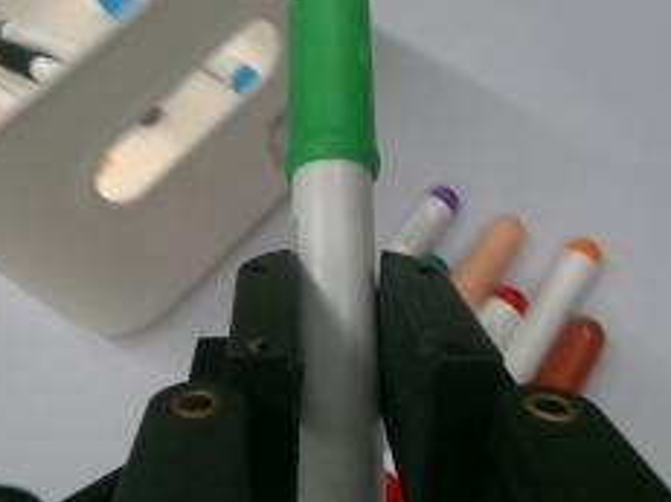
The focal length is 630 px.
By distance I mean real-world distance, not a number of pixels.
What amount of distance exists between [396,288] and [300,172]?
0.123 feet

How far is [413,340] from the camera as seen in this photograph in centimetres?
8.2

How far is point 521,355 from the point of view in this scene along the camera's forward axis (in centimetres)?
24.8

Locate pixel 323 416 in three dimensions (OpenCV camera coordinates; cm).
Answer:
(-0.2, 2.4, 9.1)

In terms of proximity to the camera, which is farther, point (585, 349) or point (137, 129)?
point (137, 129)

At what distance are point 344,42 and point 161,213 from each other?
122 mm

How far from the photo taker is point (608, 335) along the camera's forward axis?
262mm

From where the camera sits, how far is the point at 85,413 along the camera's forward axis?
269 mm

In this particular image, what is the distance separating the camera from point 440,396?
0.074 meters

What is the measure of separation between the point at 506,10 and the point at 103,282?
0.845 ft

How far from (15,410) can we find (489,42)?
299mm

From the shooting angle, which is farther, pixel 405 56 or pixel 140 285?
pixel 405 56

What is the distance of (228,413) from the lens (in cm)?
6.8

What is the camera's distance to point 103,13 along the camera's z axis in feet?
1.257

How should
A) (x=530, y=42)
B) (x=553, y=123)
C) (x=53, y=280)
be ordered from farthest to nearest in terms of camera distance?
(x=530, y=42) > (x=553, y=123) > (x=53, y=280)

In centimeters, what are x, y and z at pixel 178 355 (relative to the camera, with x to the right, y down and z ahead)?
(-7.1, 4.7, 27.7)

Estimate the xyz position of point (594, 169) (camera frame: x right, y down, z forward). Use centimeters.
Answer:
(11.6, -3.7, 29.8)

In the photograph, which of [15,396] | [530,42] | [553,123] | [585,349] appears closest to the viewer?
[585,349]

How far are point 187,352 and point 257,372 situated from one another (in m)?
0.213

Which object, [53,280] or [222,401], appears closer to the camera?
[222,401]

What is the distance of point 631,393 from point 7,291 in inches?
11.21

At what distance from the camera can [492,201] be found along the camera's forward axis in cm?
29.7

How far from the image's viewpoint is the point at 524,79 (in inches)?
12.88
